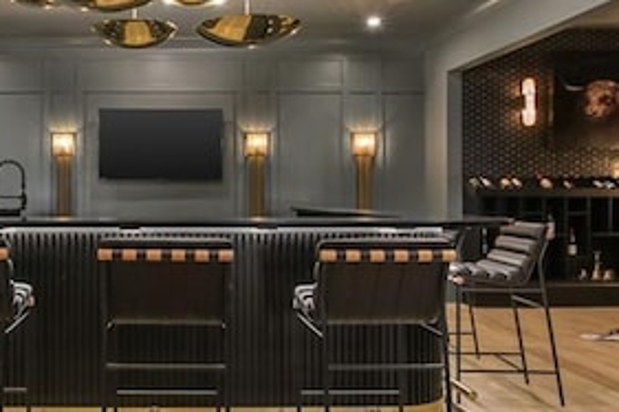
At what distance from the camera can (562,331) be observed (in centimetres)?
658

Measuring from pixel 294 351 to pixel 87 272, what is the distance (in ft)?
3.22

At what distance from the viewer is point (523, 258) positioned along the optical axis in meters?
4.23

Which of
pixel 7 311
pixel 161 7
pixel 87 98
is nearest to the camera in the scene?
pixel 7 311

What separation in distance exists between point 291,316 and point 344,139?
562 cm

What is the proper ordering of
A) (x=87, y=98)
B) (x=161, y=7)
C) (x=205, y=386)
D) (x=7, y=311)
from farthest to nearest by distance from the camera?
1. (x=87, y=98)
2. (x=161, y=7)
3. (x=205, y=386)
4. (x=7, y=311)

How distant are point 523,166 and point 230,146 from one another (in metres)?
3.22

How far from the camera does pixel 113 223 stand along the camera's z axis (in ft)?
10.5

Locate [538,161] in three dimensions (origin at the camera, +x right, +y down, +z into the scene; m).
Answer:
(2.44, -0.48, 8.51)

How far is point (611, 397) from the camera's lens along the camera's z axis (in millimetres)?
4475

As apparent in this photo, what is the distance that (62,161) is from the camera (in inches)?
313

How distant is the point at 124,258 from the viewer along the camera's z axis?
248 centimetres

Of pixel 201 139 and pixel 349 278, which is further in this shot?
pixel 201 139

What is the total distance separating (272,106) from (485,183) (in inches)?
98.1

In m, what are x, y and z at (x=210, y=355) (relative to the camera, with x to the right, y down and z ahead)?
(-0.44, 0.65, 3.16)

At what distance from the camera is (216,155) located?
8.36 m

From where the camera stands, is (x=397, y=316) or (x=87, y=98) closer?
(x=397, y=316)

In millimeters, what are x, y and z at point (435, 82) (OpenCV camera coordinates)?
(1357, -1384, 8533)

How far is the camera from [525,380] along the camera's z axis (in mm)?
4780

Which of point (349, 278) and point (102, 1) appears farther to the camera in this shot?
point (102, 1)

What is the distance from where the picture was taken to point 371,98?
8798 millimetres

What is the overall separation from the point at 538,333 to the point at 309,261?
3607 mm

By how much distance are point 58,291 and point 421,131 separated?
641cm
